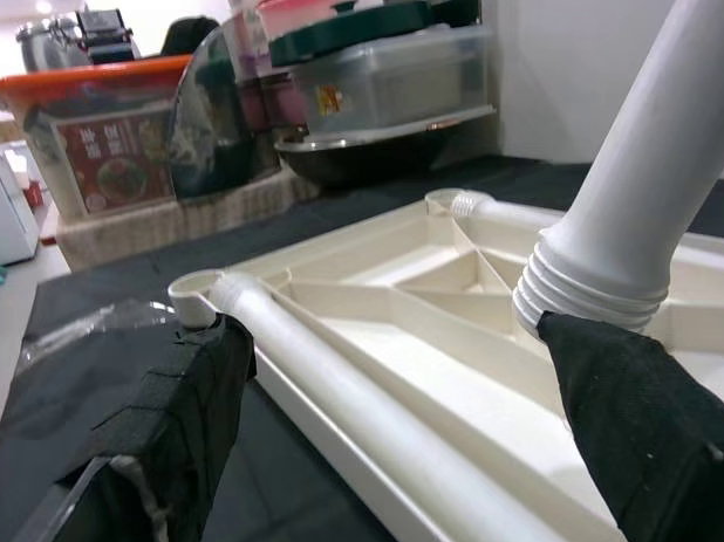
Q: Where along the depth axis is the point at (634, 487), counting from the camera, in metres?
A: 0.072 metres.
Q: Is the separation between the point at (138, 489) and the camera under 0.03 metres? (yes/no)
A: No.
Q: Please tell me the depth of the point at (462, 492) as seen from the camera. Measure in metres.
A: 0.197 metres.
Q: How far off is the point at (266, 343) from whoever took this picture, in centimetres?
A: 33.0 centimetres.
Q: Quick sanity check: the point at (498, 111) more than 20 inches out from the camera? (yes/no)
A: Yes.
